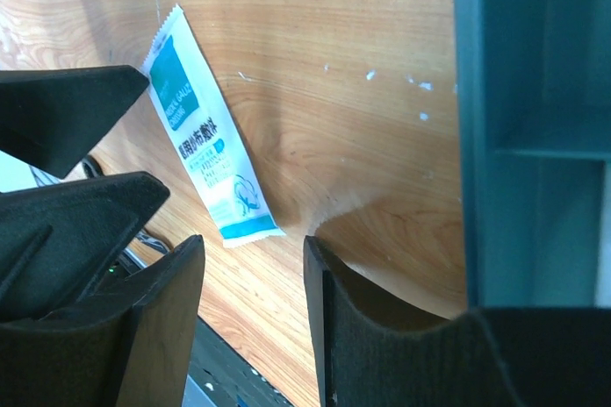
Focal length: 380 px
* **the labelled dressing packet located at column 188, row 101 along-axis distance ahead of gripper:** 2.4 in
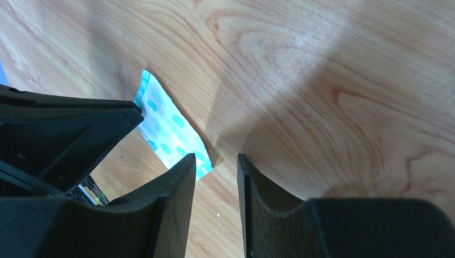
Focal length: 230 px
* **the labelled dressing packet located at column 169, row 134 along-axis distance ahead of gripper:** 1.4 in
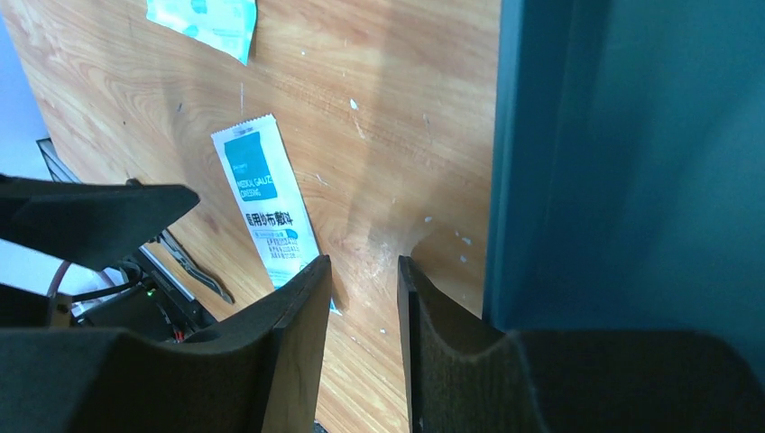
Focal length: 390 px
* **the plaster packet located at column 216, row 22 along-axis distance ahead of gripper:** 3.5 in
